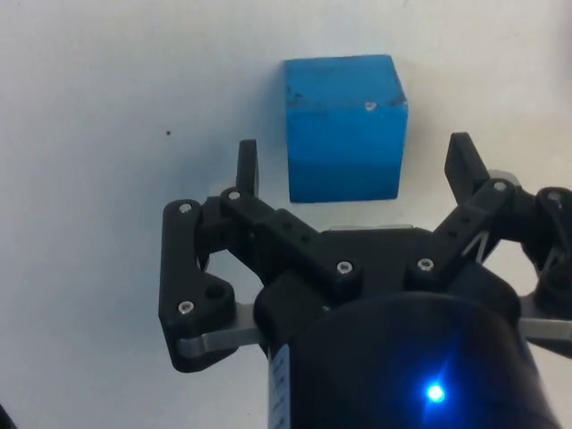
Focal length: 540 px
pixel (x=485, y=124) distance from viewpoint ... 28.2 cm
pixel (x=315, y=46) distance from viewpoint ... 25.4 cm
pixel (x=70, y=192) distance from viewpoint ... 30.9 cm
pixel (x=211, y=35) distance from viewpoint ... 25.0 cm
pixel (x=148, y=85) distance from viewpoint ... 26.6 cm
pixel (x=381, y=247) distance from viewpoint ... 14.9 cm
